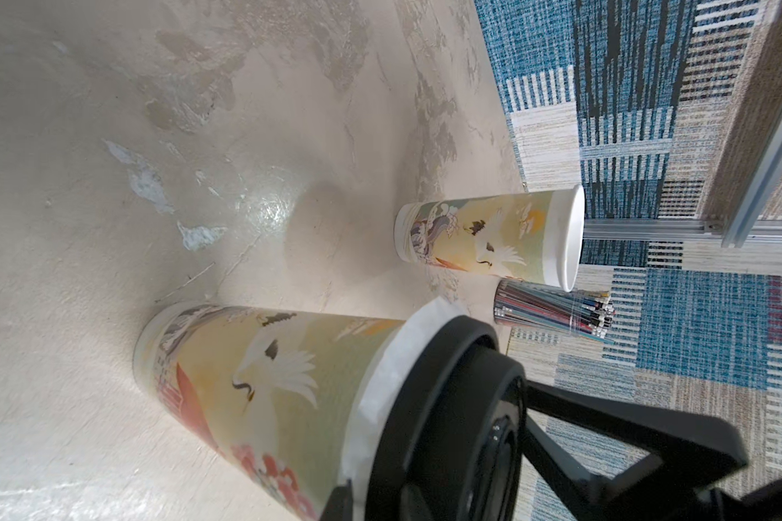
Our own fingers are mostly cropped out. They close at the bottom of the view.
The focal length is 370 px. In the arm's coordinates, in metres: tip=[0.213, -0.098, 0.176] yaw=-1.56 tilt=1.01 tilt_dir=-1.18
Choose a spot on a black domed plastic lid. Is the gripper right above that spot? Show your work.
Black domed plastic lid: at (418, 427)
Going straight down, the gripper lands at: (299, 467)
Error right in the image ~ 0.006 m
Error up in the image ~ 0.020 m
Image right, in the arm's axes = (cos(yaw), sin(yaw)) = (cos(-1.56), sin(-1.56)) = (0.011, -1.000)
Image up, in the arm's axes = (-sin(yaw), cos(yaw)) = (1.000, 0.011)
Move = error right * image right + error up * image up = 0.006 * (0.011, -1.000) + 0.020 * (1.000, 0.011) = (0.020, -0.006) m
Target = tip + move = (0.213, -0.098) + (0.020, -0.006) = (0.233, -0.104) m
Distance to move = sqrt(0.020**2 + (-0.006)**2) = 0.021 m
Lined up (within 0.02 m)? 0.021 >= 0.02, so no
